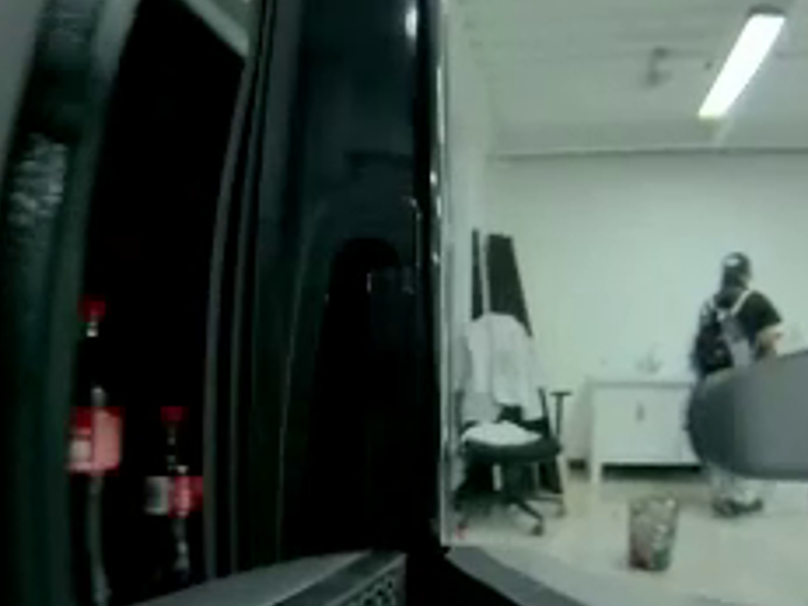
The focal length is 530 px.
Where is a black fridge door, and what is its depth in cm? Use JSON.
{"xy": [351, 169], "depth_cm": 11.1}
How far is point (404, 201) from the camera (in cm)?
11.0
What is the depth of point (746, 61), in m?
3.216
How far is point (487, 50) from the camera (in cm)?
365.2
